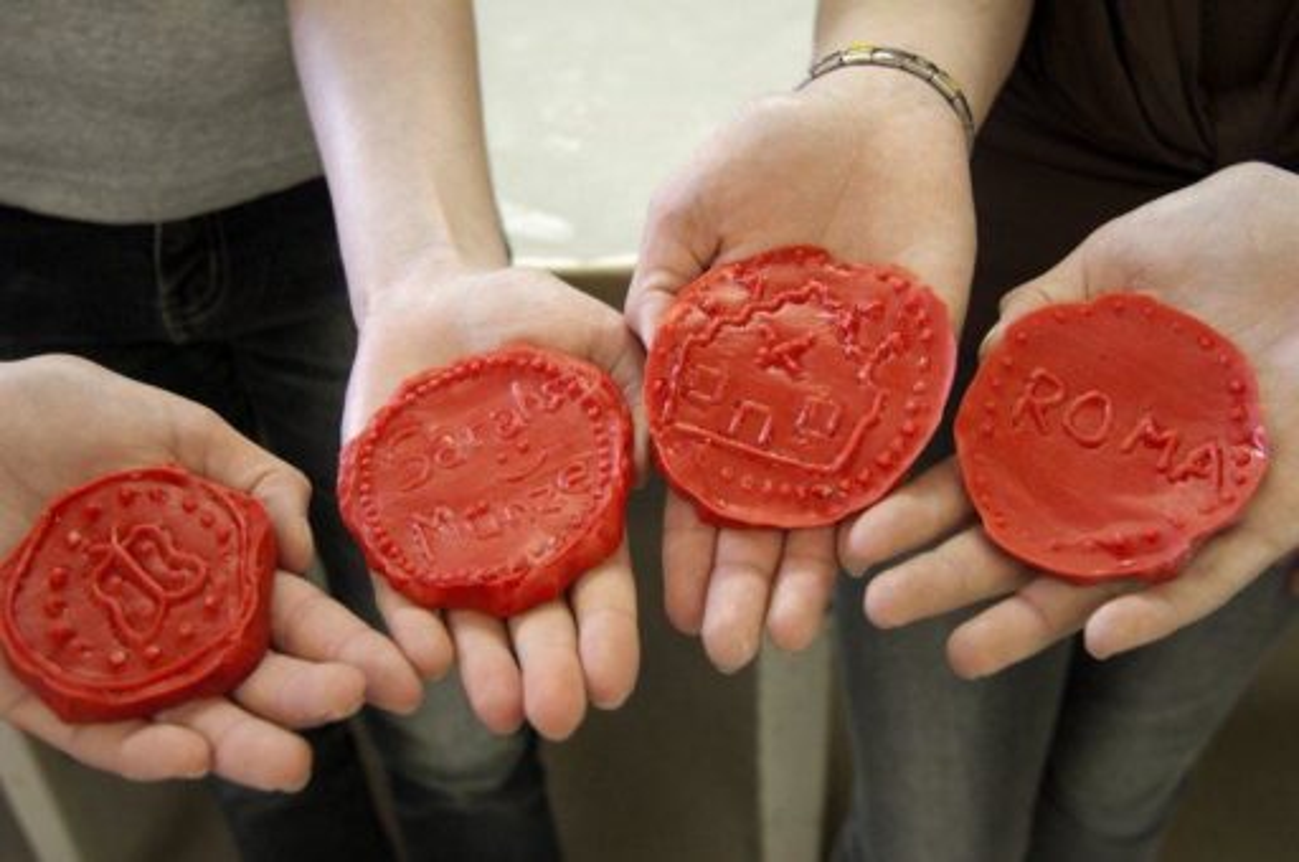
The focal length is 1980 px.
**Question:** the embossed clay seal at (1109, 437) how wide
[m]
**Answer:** Just about 0.083 m.

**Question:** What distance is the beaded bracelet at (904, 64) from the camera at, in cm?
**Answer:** I'd say 59.7 cm.

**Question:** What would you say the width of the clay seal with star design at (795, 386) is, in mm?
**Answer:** My estimate is 89 mm.

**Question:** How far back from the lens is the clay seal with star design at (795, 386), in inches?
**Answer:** I'd estimate 22.0 in.

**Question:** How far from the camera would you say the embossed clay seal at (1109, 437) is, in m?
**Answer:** 0.544 m, roughly.

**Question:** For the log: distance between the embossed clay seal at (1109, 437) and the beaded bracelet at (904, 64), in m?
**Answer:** It's about 0.133 m.

